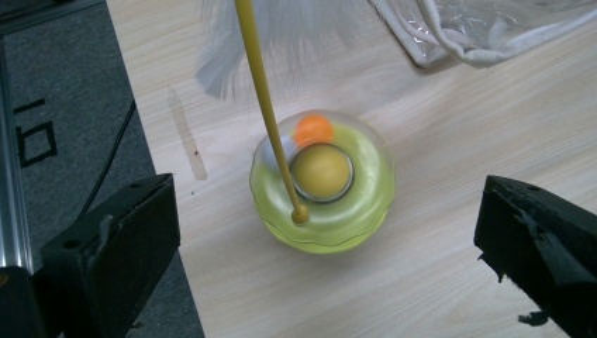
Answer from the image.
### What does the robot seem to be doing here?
It seems to be positioned over the tabletop with its jaws open, possibly about to grasp something, but the exact task isn't clear.

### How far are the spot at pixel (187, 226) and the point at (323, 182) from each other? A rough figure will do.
118 mm

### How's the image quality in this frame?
It's evenly lit and clear enough to make things out, but a bit soft and grainy.

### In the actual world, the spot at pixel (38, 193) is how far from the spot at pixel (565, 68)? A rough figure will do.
1177 mm

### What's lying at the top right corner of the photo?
It looks like a clear plastic item with a thick white cord or edging, maybe a transparent bag.

